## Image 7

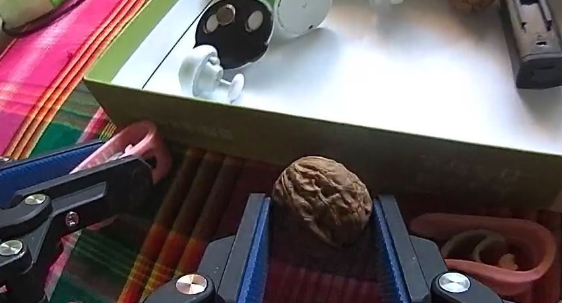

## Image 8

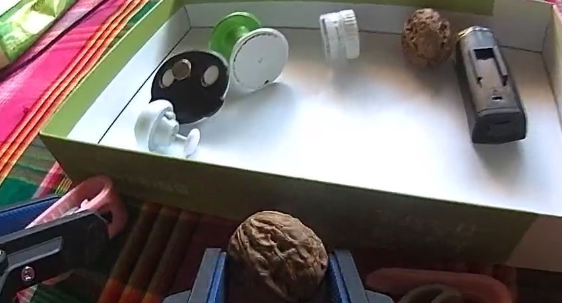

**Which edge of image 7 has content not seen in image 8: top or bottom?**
bottom

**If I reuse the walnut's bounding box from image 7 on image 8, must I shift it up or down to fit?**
down

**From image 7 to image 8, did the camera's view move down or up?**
up

